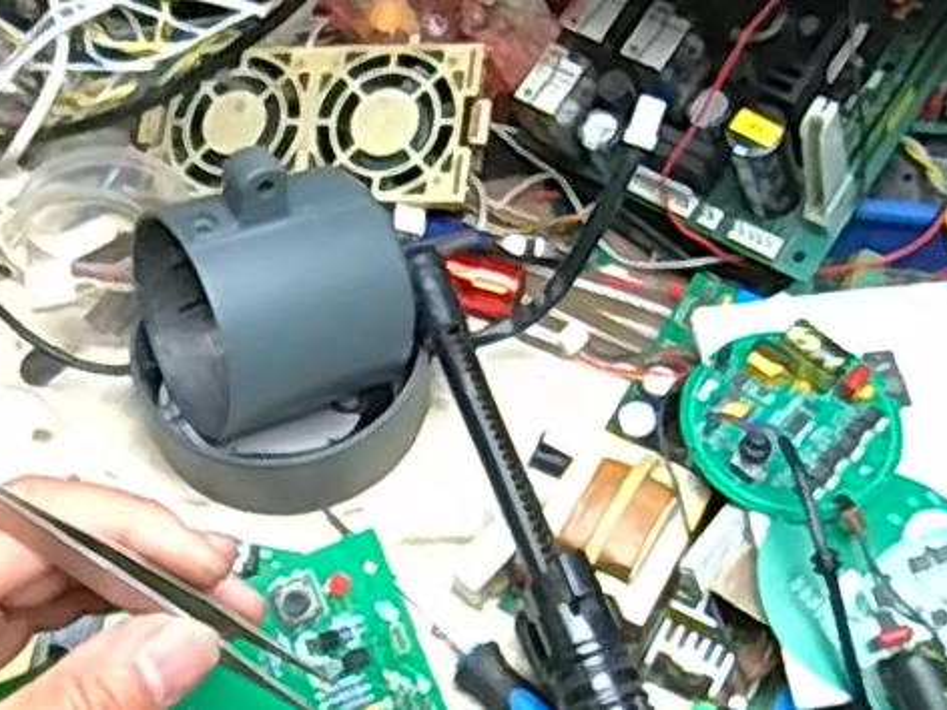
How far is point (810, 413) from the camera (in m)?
0.411
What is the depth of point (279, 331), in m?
0.407
